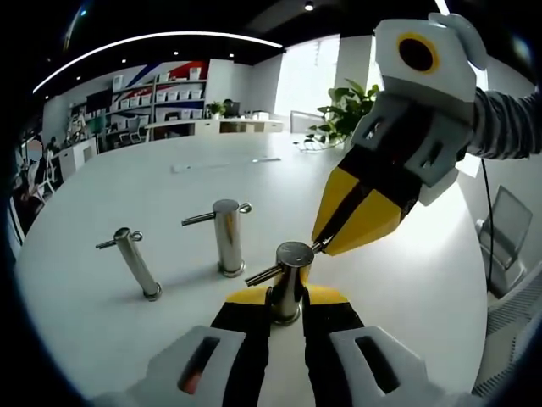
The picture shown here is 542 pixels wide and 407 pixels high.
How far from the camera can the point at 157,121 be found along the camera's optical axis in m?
3.482

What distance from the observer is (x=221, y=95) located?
4284mm

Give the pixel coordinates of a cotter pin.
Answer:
(263,273)

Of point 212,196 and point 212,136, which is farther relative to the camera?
point 212,136

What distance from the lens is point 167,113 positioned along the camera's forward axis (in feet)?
11.661

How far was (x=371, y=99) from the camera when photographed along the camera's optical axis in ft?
2.076

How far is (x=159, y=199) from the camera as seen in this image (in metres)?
0.239

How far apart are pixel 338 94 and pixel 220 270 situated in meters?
0.810

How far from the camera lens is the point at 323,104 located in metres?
2.891

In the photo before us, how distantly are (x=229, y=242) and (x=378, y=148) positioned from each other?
124mm

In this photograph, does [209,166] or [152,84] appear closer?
[209,166]

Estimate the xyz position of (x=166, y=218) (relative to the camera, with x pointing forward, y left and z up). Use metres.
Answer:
(0.202, 0.154, -0.014)

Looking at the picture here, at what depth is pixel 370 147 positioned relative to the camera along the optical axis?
0.339 ft

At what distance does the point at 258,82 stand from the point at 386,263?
18.487 feet

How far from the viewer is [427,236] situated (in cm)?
24.0

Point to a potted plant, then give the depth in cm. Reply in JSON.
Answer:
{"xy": [339, 119], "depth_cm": 69.6}

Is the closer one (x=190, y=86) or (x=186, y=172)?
(x=186, y=172)

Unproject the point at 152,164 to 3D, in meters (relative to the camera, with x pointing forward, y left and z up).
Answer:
(0.381, 0.349, 0.114)

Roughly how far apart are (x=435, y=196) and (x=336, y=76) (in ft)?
10.457
